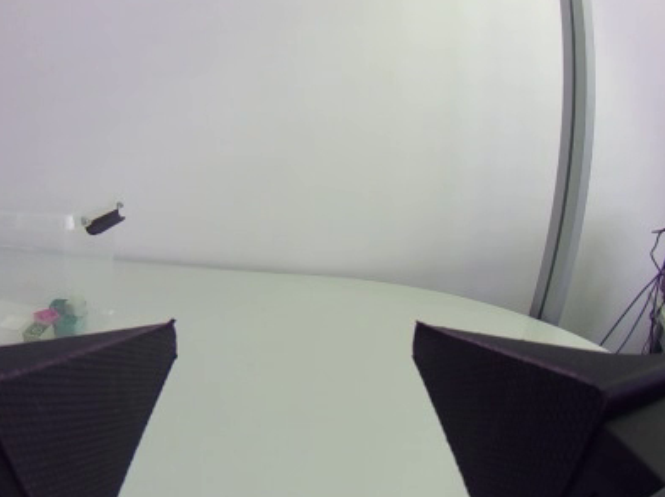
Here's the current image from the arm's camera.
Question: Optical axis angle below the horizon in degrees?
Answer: 14

